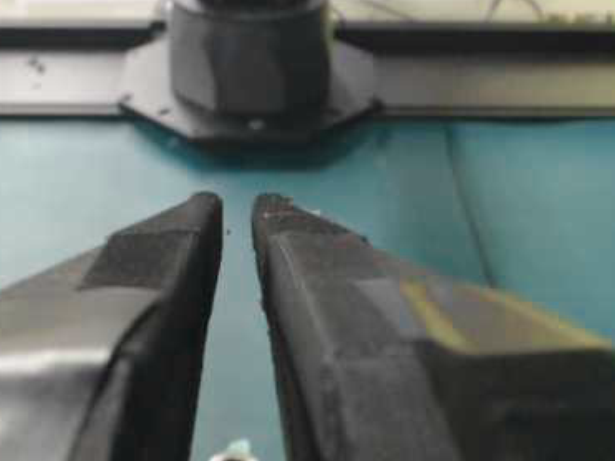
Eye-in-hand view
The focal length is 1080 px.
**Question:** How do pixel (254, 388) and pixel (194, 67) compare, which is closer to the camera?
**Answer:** pixel (254, 388)

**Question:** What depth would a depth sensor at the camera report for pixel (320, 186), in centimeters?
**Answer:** ~63.9 cm

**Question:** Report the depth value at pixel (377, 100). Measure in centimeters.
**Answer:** ~69.7 cm

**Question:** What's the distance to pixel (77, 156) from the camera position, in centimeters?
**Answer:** ~65.8 cm

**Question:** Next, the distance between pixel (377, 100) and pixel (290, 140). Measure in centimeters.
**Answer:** ~7.7 cm

